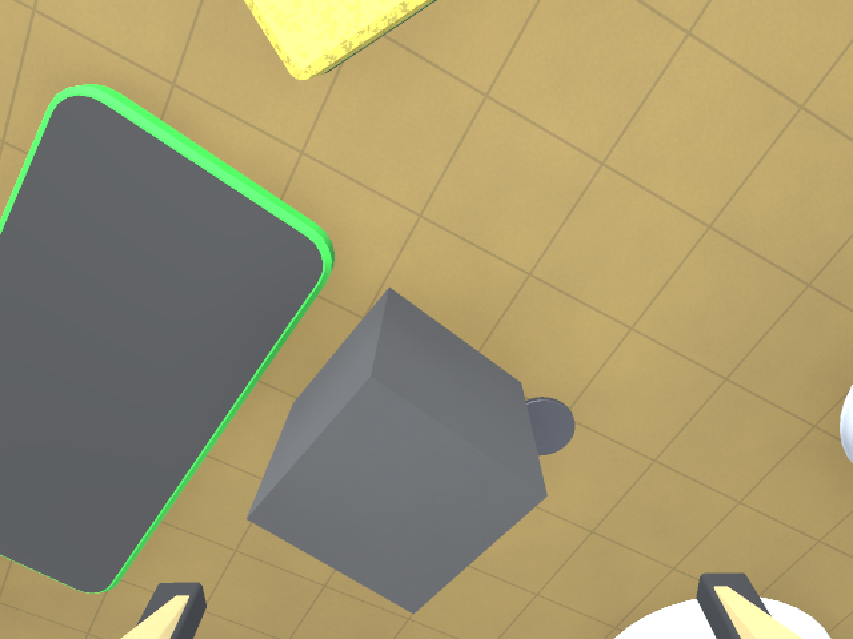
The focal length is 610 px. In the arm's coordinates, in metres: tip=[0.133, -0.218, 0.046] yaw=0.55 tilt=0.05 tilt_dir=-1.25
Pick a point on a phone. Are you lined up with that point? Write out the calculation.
Phone: pixel (129, 326)
Where the gripper would land: (448, 540)
Error right in the image ≈ -0.085 m
Error up in the image ≈ 0.037 m
Image right, in the arm's axes = (cos(yaw), sin(yaw)) = (cos(0.55), sin(0.55)) = (0.853, 0.523)
Image up, in the arm's axes = (-sin(yaw), cos(yaw)) = (-0.523, 0.853)
Move = error right × image right + error up × image up = -0.085 × (0.853, 0.523) + 0.037 × (-0.523, 0.853) = (-0.092, -0.013) m
Target = tip + move = (0.133, -0.218) + (-0.092, -0.013) = (0.041, -0.231) m
Length of the move = √((-0.092)² + (-0.013)²) = 0.093 m
Lined up (within 0.02 m)? 0.093 ≥ 0.02, so no
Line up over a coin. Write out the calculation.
Coin: pixel (551, 424)
Where the gripper would land: (448, 540)
Error right in the image ≈ 0.031 m
Error up in the image ≈ 0.000 m
Image right, in the arm's axes = (cos(yaw), sin(yaw)) = (cos(0.55), sin(0.55)) = (0.853, 0.523)
Image up, in the arm's axes = (-sin(yaw), cos(yaw)) = (-0.523, 0.853)
Move = error right × image right + error up × image up = 0.031 × (0.853, 0.523) + 0.000 × (-0.523, 0.853) = (0.026, 0.016) m
Target = tip + move = (0.133, -0.218) + (0.026, 0.016) = (0.159, -0.202) m
Length of the move = √(0.026² + 0.016²) = 0.031 m
Already lined up (within 0.02 m)? 0.031 ≥ 0.02, so no
